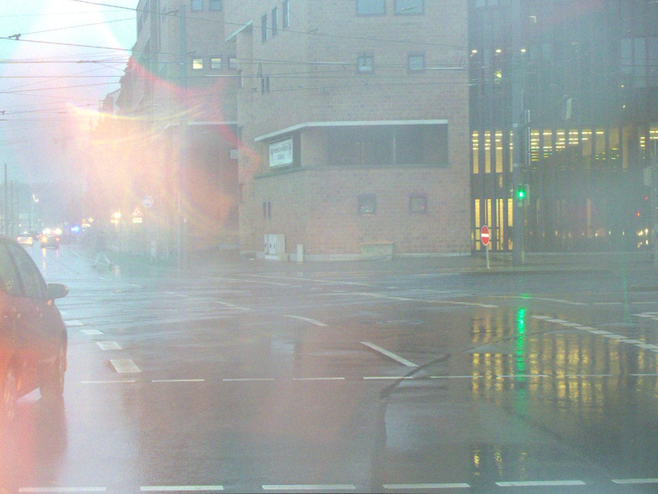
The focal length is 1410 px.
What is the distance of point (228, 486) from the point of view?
8161 mm

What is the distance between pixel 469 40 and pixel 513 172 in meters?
6.52

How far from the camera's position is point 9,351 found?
9493 millimetres

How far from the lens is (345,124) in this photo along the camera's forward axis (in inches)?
2636

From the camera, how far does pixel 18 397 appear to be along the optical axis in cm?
951

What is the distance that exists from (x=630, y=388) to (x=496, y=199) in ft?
82.8

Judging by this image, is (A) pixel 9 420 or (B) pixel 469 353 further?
(B) pixel 469 353

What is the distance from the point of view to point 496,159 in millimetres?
66734

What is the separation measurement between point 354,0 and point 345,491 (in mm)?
59879

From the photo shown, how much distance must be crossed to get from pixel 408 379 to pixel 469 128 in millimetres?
53035

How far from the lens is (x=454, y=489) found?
324 inches

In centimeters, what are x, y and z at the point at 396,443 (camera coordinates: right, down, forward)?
(48, 138, 994)

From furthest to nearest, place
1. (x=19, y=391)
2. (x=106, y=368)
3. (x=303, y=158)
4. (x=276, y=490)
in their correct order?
(x=303, y=158)
(x=19, y=391)
(x=106, y=368)
(x=276, y=490)

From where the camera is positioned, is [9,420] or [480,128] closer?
[9,420]

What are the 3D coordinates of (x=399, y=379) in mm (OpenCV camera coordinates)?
(706, 1316, 14145)

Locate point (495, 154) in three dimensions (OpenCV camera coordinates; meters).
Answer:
(7.88, -4.31, 66.72)

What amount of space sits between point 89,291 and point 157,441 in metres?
1.12

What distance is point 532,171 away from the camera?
191ft

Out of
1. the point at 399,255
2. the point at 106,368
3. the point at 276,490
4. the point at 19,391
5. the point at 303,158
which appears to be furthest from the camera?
the point at 303,158

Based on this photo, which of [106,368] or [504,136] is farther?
[504,136]

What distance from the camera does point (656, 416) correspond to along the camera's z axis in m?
42.2

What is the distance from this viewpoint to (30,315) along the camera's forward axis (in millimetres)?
9476

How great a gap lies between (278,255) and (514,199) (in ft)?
45.5
